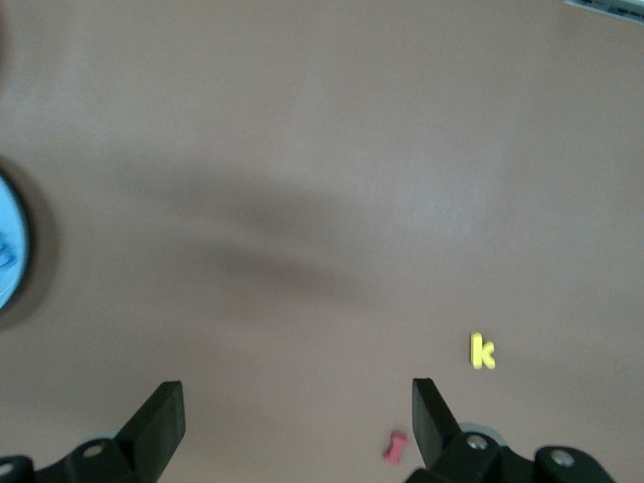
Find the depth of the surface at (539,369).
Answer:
376 millimetres.
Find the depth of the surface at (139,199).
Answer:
374 millimetres.
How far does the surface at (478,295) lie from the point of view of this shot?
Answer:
371 millimetres.
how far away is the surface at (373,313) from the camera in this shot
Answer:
377 millimetres.
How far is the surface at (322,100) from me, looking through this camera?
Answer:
358 millimetres.
